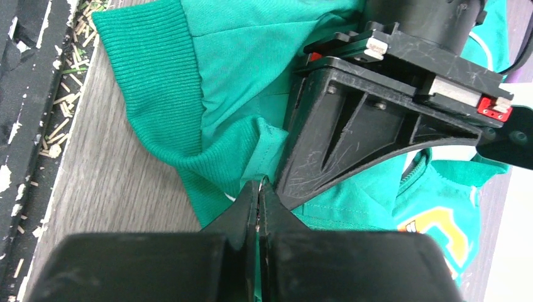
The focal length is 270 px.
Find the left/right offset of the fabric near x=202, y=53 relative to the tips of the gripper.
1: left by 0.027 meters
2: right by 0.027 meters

1

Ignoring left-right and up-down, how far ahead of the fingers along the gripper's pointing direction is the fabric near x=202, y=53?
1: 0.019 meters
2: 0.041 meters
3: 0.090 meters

2

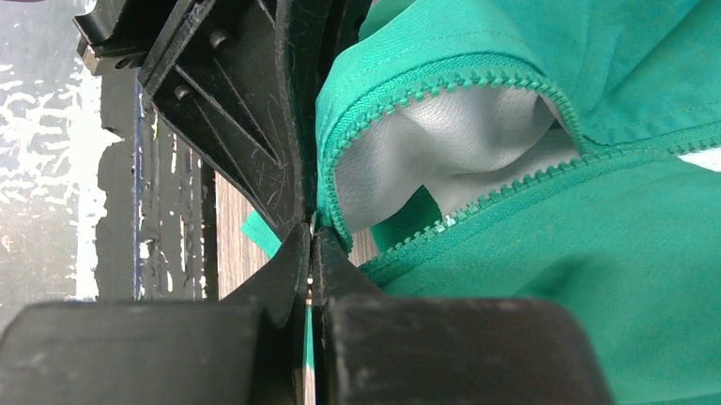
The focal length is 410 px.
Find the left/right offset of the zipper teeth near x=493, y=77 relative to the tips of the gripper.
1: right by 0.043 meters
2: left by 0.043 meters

1

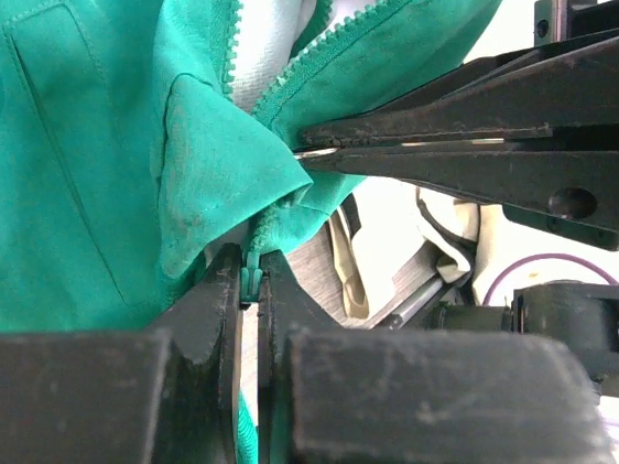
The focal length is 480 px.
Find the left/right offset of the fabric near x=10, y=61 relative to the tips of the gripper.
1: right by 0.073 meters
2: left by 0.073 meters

2

